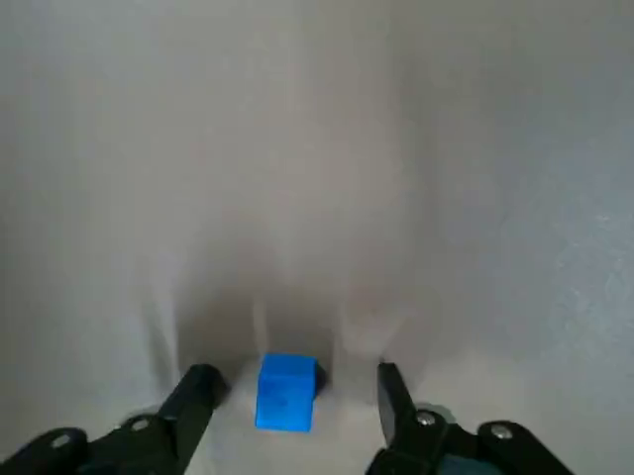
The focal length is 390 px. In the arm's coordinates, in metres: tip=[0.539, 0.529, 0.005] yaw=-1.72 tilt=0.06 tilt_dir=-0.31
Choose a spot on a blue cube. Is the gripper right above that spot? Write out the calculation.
Blue cube: at (286, 393)
Spot straight below the gripper: (297, 373)
Offset right in the image ≈ -0.003 m
Offset up in the image ≈ 0.004 m
Image right, in the arm's axes = (cos(yaw), sin(yaw)) = (cos(-1.72), sin(-1.72)) = (-0.149, -0.989)
Image up, in the arm's axes = (-sin(yaw), cos(yaw)) = (0.989, -0.149)
Move = offset right × image right + offset up × image up = -0.003 × (-0.149, -0.989) + 0.004 × (0.989, -0.149) = (0.004, 0.002) m
Goal = tip + move = (0.539, 0.529) + (0.004, 0.002) = (0.543, 0.531) m
Length of the move = √(0.004² + 0.002²) = 0.004 m
Lined up (within 0.02 m)? 0.004 < 0.02, so yes
